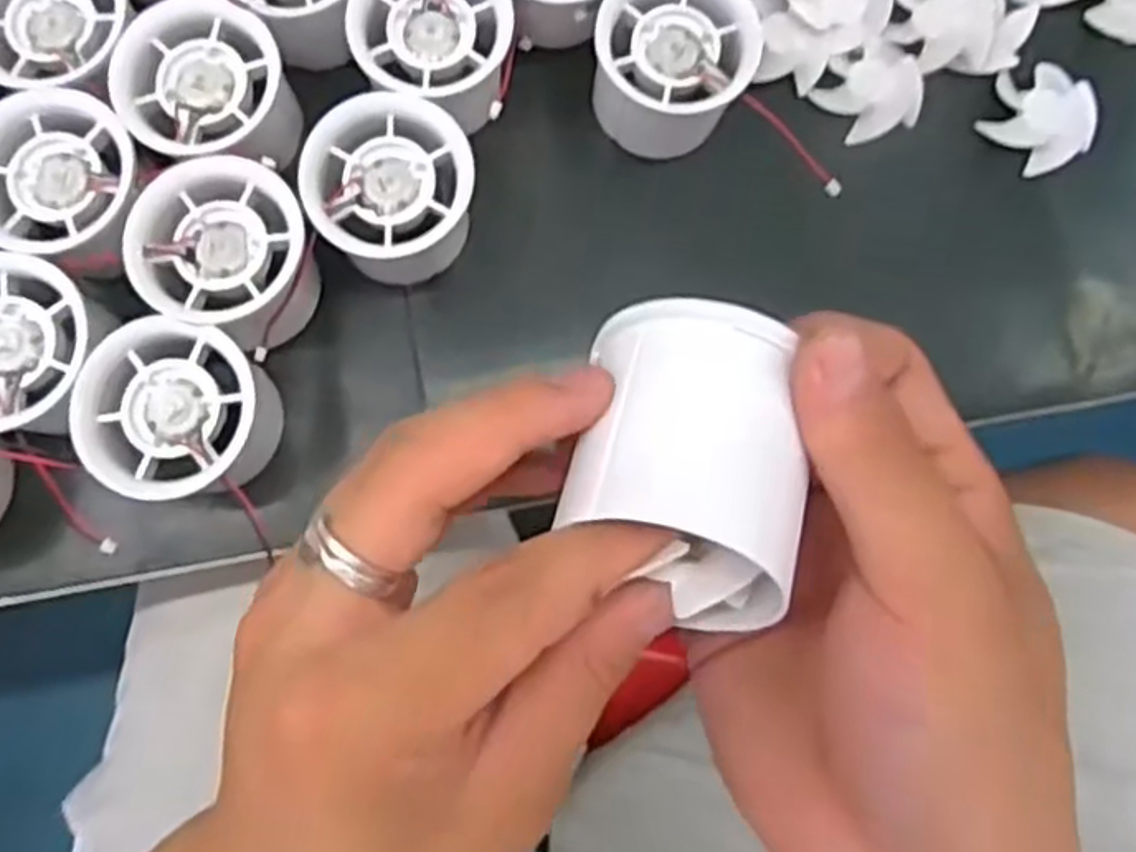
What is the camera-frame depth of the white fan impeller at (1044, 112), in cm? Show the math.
Opposite edges: (976, 123), (1098, 123)
Actual size across the line of sight: about 4.8 cm
Size in the image = 1098 - 976 = 122 px
Focal length: about 1000 px
Depth = focal length * actual size / size in the image = 1000 * 4.8 / 122 = 39.3 cm
